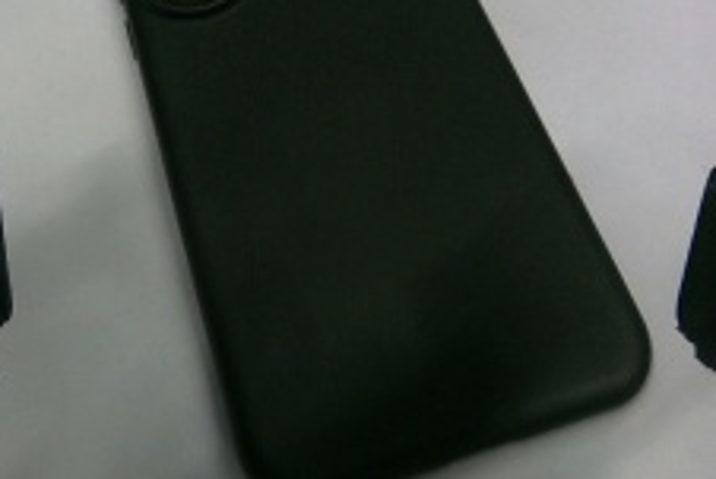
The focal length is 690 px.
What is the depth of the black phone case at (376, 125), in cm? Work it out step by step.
True span ≈ 7.4 cm
Endpoints: (170, 179), (519, 88)
Span in pixels = √((519 − 170)² + (179 − 88)²) = 361 px
Depth = focal length × true span ÷ span in pixels = 690 × 7.4 ÷ 361 = 14.1 cm
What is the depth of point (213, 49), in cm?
14.8
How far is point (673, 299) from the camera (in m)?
0.134
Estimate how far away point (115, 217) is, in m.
0.144
